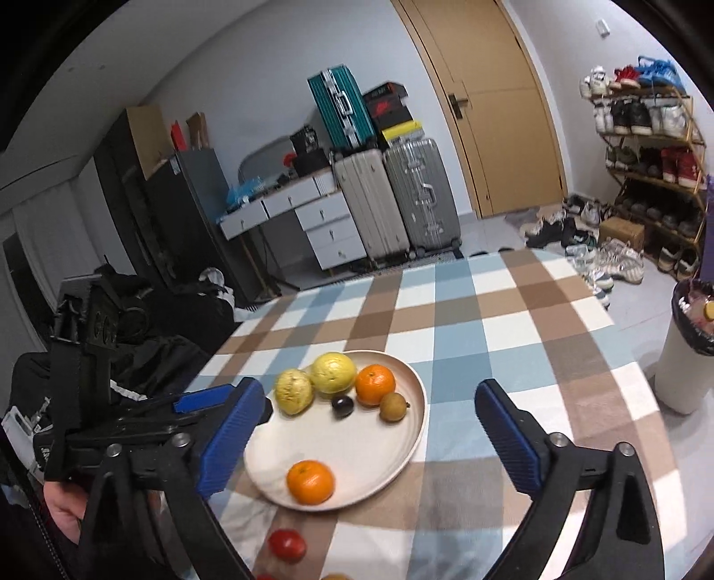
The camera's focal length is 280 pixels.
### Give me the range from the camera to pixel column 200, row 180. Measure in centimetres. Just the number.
181.8

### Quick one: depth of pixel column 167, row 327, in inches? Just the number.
28.3

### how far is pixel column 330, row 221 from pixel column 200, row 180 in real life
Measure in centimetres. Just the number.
125.6

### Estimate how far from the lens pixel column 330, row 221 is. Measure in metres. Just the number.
1.863

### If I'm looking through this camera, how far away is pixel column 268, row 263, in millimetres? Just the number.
2478

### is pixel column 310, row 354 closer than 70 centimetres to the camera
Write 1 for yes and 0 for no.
1

